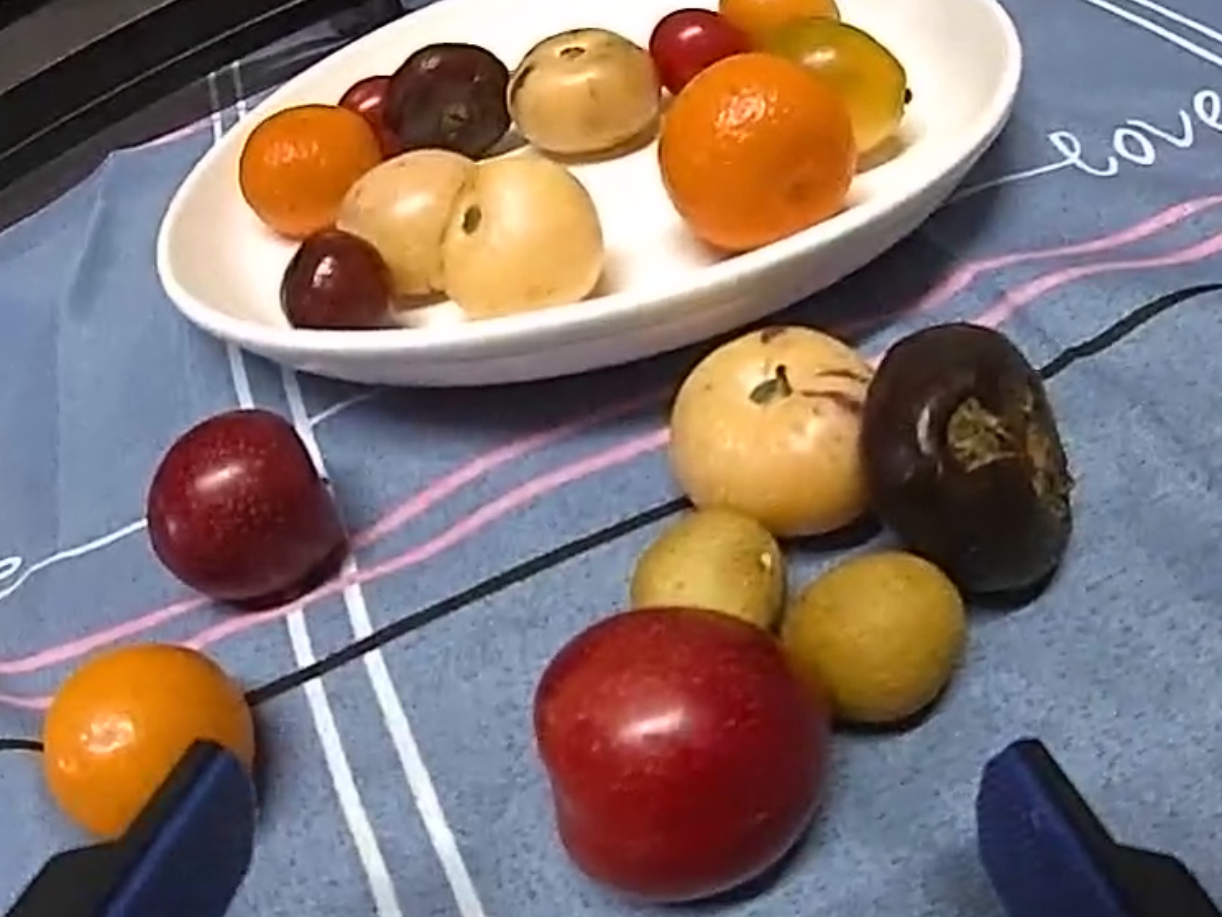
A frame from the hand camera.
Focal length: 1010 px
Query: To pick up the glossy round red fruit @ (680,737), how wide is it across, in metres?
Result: 0.037 metres
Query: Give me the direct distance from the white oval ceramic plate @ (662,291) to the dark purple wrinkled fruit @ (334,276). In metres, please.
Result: 0.084 metres
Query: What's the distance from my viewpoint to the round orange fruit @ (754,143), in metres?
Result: 0.210 metres
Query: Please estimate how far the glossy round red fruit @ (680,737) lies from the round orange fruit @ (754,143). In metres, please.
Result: 0.137 metres
